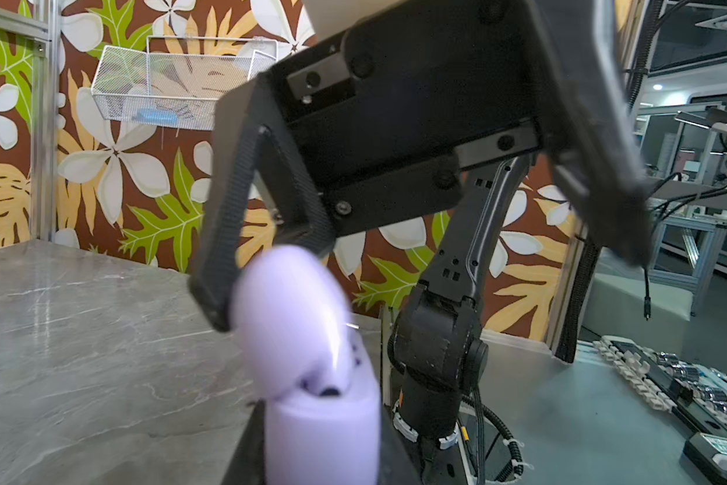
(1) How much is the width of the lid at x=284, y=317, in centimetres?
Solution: roughly 2.2cm
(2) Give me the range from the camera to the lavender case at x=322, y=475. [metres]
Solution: It's about 0.061m away.
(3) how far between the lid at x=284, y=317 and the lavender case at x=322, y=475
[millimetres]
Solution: Close to 23mm.
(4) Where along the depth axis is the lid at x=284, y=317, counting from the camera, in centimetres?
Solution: Close to 7.0cm.
